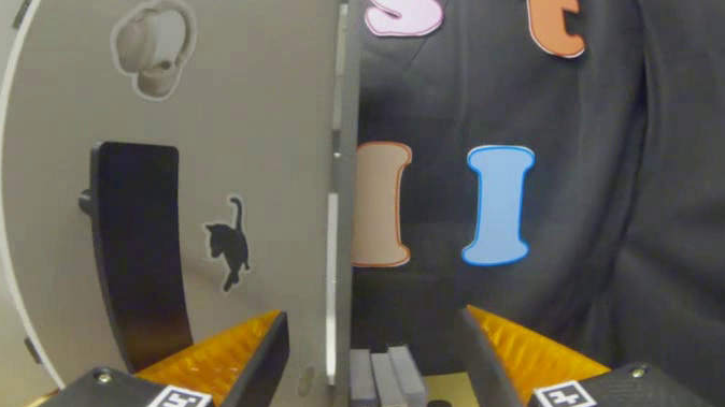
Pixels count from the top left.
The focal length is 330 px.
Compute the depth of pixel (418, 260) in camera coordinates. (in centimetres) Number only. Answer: 68.5
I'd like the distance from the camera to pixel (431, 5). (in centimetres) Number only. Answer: 58.3
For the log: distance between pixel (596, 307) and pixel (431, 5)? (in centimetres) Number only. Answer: 93.8
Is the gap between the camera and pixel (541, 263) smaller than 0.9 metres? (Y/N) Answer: Y
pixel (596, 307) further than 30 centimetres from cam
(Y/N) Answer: Y
